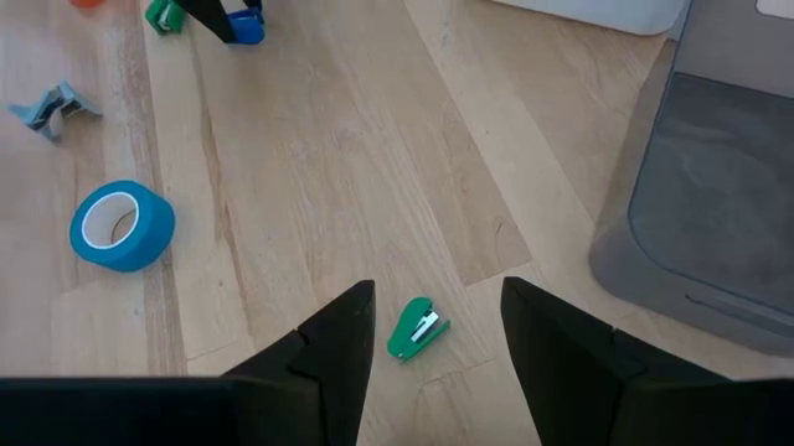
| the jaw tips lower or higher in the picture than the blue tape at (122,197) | lower |
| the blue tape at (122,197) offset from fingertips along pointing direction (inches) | 7.1 |
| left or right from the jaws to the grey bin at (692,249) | right |
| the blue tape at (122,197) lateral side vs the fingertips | left |
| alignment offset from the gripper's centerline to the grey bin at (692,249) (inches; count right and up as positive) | [6.7, -1.8] |
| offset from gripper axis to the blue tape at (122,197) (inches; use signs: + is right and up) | [-8.3, -1.1] |
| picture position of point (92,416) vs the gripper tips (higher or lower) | lower |
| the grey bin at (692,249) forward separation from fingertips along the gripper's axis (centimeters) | 13.0 |
